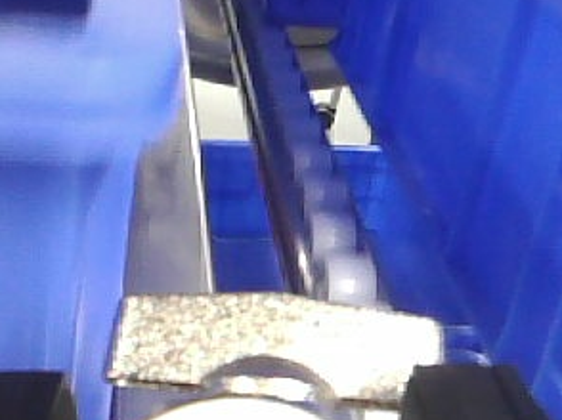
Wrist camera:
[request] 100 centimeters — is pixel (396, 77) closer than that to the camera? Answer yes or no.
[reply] yes
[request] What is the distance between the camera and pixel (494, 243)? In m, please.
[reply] 0.386 meters
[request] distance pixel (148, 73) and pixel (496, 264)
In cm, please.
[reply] 24.8 centimeters
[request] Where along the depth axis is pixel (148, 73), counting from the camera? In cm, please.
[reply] 16.7 centimeters
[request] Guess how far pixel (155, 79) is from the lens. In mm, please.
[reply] 169 millimeters
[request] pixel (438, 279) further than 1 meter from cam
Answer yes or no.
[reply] no
